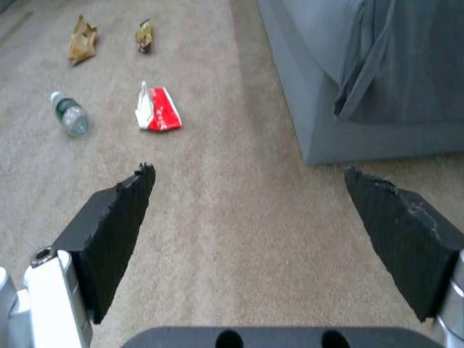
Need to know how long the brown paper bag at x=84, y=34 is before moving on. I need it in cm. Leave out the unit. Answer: 14.7
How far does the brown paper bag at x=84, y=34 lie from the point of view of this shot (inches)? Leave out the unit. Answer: 34.7
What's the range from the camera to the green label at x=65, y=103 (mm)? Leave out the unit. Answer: 603
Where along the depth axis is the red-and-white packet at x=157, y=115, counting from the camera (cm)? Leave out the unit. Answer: 61.9
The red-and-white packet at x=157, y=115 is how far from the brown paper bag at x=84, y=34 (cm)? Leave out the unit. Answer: 52.8
